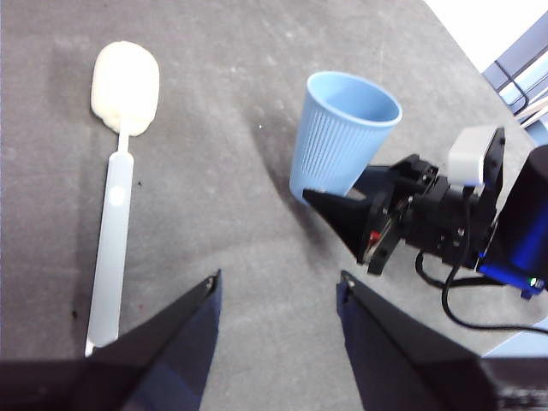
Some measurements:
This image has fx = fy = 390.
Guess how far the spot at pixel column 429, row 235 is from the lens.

31.4 cm.

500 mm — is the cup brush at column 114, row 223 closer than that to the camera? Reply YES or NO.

YES

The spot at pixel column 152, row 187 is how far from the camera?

The spot at pixel column 152, row 187 sits about 34.3 cm away.

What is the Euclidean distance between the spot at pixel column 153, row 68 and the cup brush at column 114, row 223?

Just about 15.7 cm.

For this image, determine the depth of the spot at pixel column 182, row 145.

Its depth is about 38.4 cm.

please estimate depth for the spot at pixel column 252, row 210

Depth: 38.2 cm.

